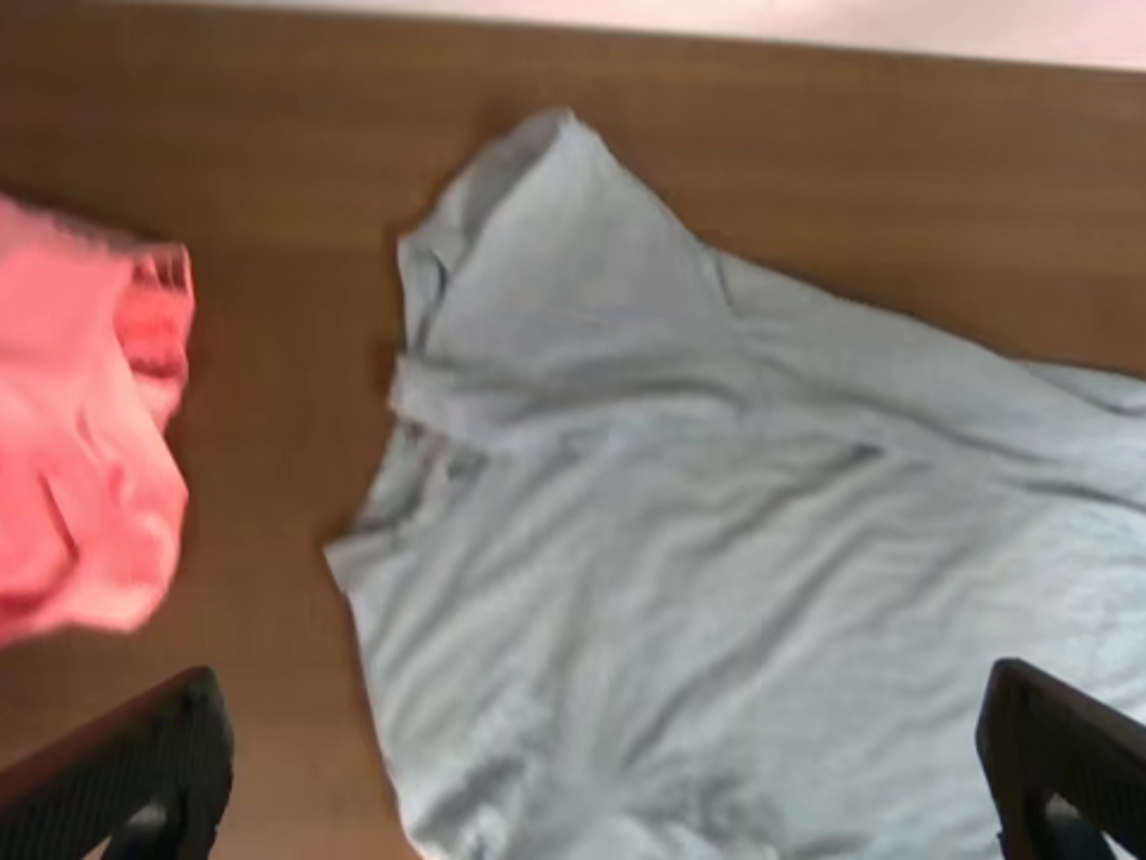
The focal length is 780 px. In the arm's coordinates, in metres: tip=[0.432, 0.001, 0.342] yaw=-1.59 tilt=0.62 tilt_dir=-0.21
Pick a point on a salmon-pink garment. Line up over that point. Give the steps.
Salmon-pink garment: at (17, 321)
Going straight down, the gripper lands at: (522, 584)
Gap right in the image: about -0.245 m
Gap up in the image: about 0.124 m
Image right, in the arm's axes = (cos(yaw), sin(yaw)) = (cos(-1.59), sin(-1.59)) = (-0.019, -1.000)
Image up, in the arm's axes = (-sin(yaw), cos(yaw)) = (1.000, -0.019)
Move = gap right * image right + gap up * image up = -0.245 * (-0.019, -1.000) + 0.124 * (1.000, -0.019) = (0.129, 0.243) m
Goal = tip + move = (0.432, 0.001) + (0.129, 0.243) = (0.561, 0.244) m
Length of the move = sqrt(0.129^2 + 0.243^2) = 0.275 m
Lined up already (within 0.02 m)? 0.275 >= 0.02, so no
